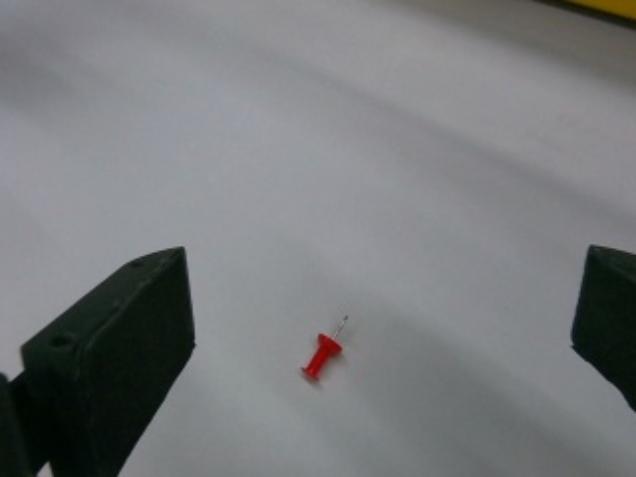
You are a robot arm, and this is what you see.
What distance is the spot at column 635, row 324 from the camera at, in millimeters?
75 mm

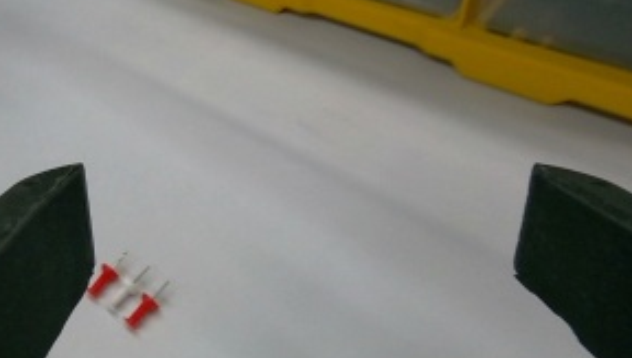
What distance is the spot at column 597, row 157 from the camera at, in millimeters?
243 mm

